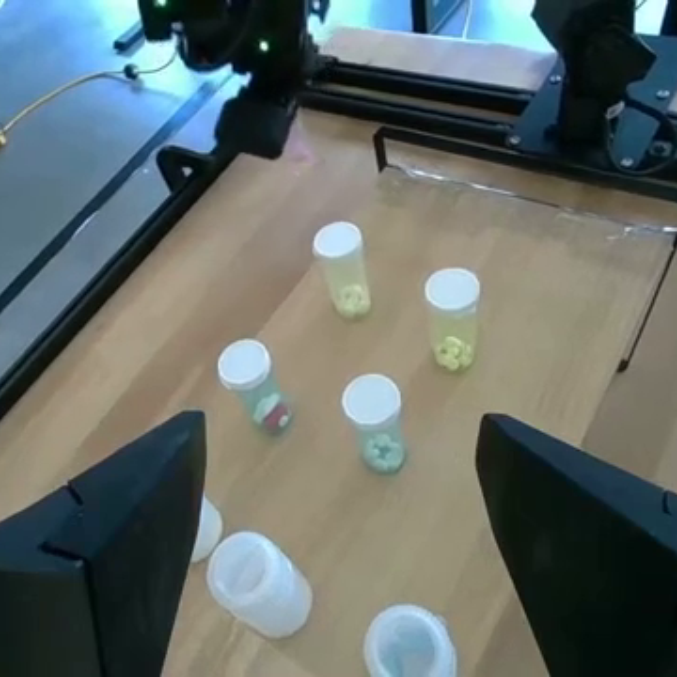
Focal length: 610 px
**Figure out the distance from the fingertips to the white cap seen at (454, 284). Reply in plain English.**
Around 20.9 cm, I'd say.

